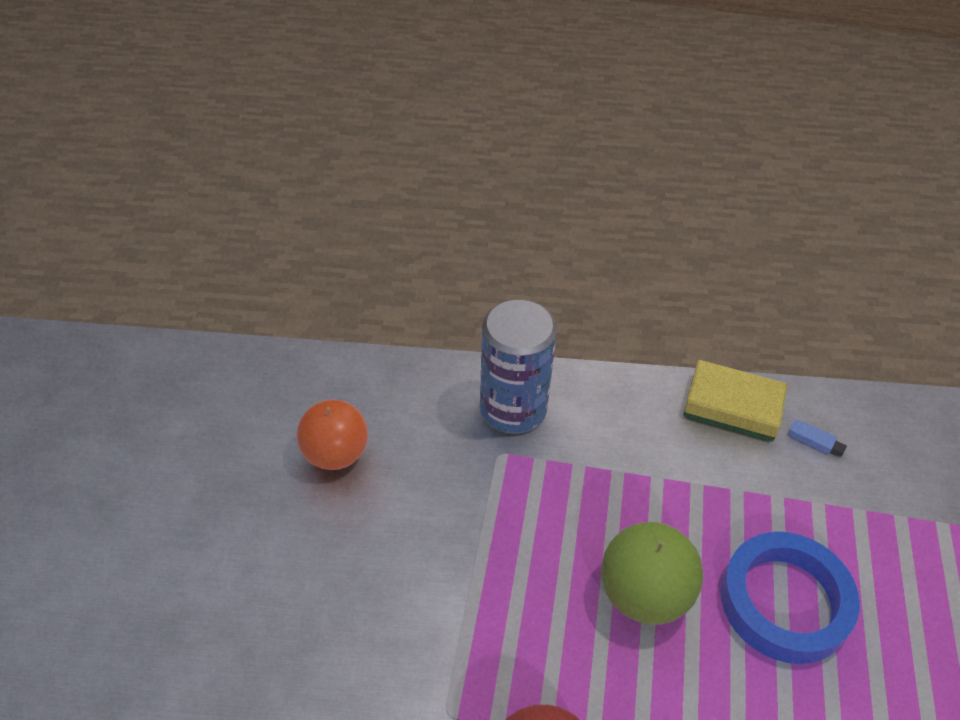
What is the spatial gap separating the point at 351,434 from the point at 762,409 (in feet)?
1.269

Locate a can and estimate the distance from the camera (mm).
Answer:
(516,365), 803 mm

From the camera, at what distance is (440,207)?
2.374 metres

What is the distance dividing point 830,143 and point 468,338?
49.54 inches

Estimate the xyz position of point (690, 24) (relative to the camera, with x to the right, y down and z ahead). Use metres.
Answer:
(0.682, -1.087, 2.993)

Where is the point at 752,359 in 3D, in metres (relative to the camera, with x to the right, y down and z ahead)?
(0.607, -0.001, 2.056)

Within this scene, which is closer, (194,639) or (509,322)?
(194,639)

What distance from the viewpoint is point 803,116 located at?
2.670 m

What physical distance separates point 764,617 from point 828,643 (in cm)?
5.1

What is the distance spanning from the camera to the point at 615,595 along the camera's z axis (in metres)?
0.727

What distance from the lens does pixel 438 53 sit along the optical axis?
9.349ft

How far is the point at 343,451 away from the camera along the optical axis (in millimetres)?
816

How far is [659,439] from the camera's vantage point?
34.75 inches

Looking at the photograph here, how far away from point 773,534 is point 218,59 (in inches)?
98.61

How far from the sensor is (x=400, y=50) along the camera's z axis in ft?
9.371

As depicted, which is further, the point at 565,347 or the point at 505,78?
the point at 505,78

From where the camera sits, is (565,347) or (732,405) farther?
(565,347)

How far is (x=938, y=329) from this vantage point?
212.8cm
